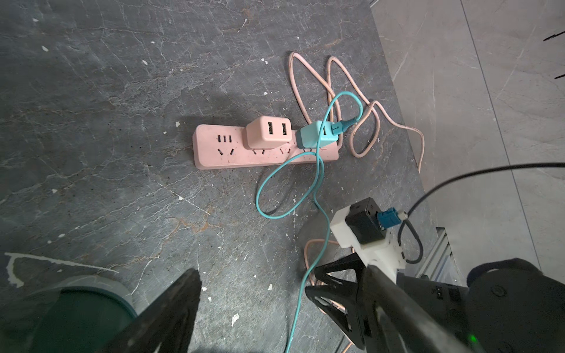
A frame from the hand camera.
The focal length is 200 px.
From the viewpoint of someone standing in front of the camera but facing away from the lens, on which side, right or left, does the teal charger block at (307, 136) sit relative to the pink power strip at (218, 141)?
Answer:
right
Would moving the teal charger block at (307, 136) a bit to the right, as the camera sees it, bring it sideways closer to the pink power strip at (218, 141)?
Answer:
no
